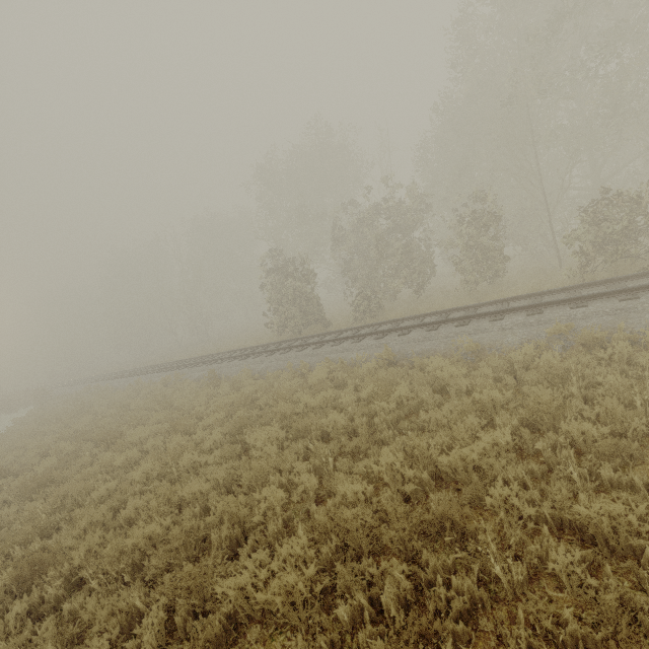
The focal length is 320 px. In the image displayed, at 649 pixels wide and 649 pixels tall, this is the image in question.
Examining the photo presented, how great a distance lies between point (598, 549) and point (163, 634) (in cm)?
489

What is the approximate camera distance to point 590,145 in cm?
1659

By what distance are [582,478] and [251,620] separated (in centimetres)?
423

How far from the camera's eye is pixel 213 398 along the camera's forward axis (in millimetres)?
12109

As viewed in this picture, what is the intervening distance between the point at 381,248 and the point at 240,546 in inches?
609

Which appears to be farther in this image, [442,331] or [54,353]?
[54,353]

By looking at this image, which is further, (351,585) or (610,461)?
(610,461)

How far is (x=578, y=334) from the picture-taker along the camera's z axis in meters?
7.55

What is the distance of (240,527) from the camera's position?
4910 millimetres

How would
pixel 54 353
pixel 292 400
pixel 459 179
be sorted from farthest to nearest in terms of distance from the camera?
pixel 54 353 → pixel 459 179 → pixel 292 400

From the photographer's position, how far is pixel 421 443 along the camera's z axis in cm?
502

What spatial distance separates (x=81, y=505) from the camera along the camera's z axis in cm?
728

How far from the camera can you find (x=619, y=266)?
11180mm

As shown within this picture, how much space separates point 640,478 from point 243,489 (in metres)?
5.70

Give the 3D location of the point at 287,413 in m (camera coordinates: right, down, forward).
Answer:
(-0.95, 2.28, 8.32)

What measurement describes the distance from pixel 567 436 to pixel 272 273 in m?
18.6

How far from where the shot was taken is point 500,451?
504 centimetres

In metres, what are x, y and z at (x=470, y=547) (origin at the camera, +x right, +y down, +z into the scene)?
(1.51, 2.30, 3.36)

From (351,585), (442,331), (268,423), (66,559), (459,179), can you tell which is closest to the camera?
(351,585)
